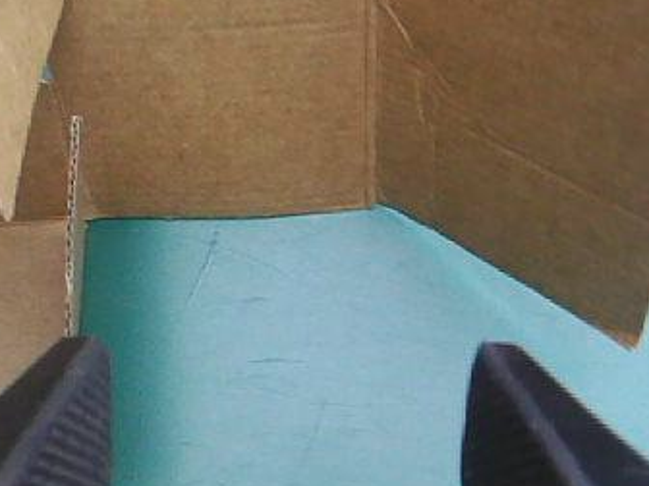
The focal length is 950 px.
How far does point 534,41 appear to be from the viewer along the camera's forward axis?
9.41 inches

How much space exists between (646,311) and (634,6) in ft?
0.323

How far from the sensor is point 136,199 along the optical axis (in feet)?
1.104

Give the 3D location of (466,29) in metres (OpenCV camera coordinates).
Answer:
(0.038, -0.057, 0.254)

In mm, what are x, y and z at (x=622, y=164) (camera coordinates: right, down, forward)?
(75, -20, 244)

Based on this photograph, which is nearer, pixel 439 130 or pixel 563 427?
pixel 563 427

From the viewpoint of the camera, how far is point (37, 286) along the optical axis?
0.328 m

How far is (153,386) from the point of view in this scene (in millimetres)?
320

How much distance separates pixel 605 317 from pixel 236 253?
4.88 inches

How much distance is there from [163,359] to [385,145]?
10.4cm

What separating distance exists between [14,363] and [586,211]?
18.7 cm

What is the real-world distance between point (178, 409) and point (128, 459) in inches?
0.86

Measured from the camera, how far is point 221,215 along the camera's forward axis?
0.345 meters

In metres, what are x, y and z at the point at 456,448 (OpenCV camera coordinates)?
(0.042, 0.065, 0.316)

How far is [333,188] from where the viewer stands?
33.5cm

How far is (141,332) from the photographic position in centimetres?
32.6

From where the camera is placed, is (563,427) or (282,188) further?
(282,188)

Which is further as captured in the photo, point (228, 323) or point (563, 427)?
point (228, 323)

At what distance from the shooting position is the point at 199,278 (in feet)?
1.094

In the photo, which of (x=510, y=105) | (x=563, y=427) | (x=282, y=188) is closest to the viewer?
(x=563, y=427)

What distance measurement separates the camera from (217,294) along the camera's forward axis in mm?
332

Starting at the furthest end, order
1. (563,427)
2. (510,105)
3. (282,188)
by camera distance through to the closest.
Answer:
(282,188), (510,105), (563,427)
